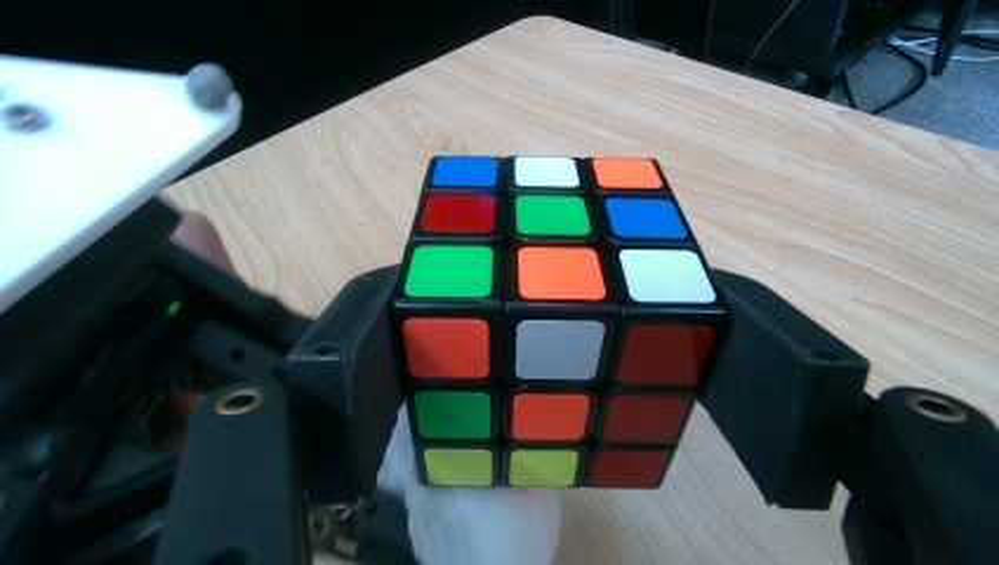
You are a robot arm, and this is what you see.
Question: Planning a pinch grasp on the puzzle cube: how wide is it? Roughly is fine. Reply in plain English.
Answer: It measures about 5cm.

